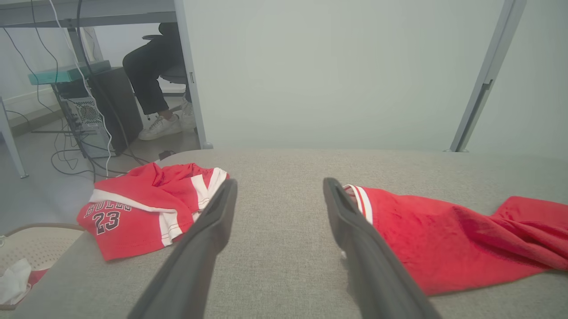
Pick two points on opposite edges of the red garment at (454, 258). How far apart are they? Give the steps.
True span ≈ 9.5 cm
Edge pixels: (452, 290), (458, 205)
Apparent span = √((458 − 452)² + (290 − 205)²) = 85 px
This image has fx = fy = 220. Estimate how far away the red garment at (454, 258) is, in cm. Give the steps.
Depth = focal length × true span / apparent span = 220 × 9.5 / 85 = 24.6 cm
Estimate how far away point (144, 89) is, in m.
1.385
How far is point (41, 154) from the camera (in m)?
1.362
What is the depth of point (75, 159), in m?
1.295
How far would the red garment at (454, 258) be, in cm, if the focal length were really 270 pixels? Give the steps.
Depth = focal length × true span / apparent span = 270 × 9.5 / 85 = 30.2 cm
